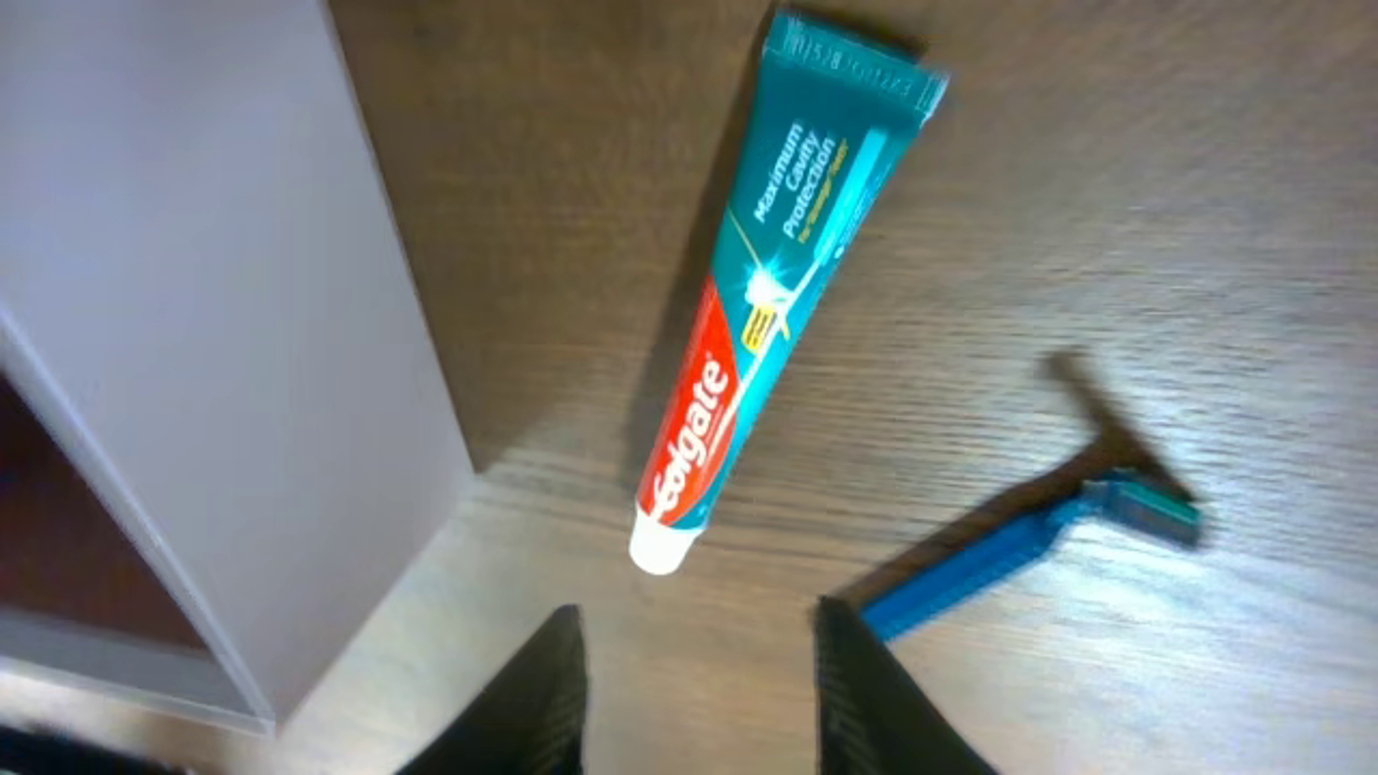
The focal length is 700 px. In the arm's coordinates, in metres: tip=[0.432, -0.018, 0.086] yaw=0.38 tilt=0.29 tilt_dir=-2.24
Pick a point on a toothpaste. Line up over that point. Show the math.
Toothpaste: pixel (765, 323)
Where the gripper would land: (775, 349)
Gap right in the image ≈ -0.002 m
Gap up in the image ≈ 0.006 m
Image right, in the arm's axes = (cos(yaw), sin(yaw)) = (cos(0.38), sin(0.38)) = (0.929, 0.371)
Image up, in the arm's axes = (-sin(yaw), cos(yaw)) = (-0.371, 0.929)
Move = gap right × image right + gap up × image up = -0.002 × (0.929, 0.371) + 0.006 × (-0.371, 0.929) = (-0.004, 0.005) m
Target = tip + move = (0.432, -0.018) + (-0.004, 0.005) = (0.428, -0.013) m
Length of the move = √((-0.004)² + 0.005²) = 0.006 m
Lined up before moving (within 0.02 m)? 0.006 < 0.02, so yes
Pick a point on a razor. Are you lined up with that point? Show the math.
Razor: pixel (1013, 547)
Where the gripper would land: (775, 349)
Gap right in the image ≈ 0.066 m
Gap up in the image ≈ -0.053 m
Image right, in the arm's axes = (cos(yaw), sin(yaw)) = (cos(0.38), sin(0.38)) = (0.929, 0.371)
Image up, in the arm's axes = (-sin(yaw), cos(yaw)) = (-0.371, 0.929)
Move = gap right × image right + gap up × image up = 0.066 × (0.929, 0.371) + (-0.053) × (-0.371, 0.929) = (0.081, -0.025) m
Target = tip + move = (0.432, -0.018) + (0.081, -0.025) = (0.513, -0.043) m
Length of the move = √(0.081² + (-0.025)²) = 0.085 m
Lined up (within 0.02 m)? 0.085 ≥ 0.02, so no
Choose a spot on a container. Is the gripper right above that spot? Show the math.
Container: pixel (218, 323)
Where the gripper would land: (775, 349)
Gap right in the image ≈ -0.103 m
Gap up in the image ≈ 0.016 m
Image right, in the arm's axes = (cos(yaw), sin(yaw)) = (cos(0.38), sin(0.38)) = (0.929, 0.371)
Image up, in the arm's axes = (-sin(yaw), cos(yaw)) = (-0.371, 0.929)
Move = gap right × image right + gap up × image up = -0.103 × (0.929, 0.371) + 0.016 × (-0.371, 0.929) = (-0.102, -0.023) m
Target = tip + move = (0.432, -0.018) + (-0.102, -0.023) = (0.330, -0.041) m
Length of the move = √((-0.102)² + (-0.023)²) = 0.105 m
Lined up (within 0.02 m)? 0.105 ≥ 0.02, so no
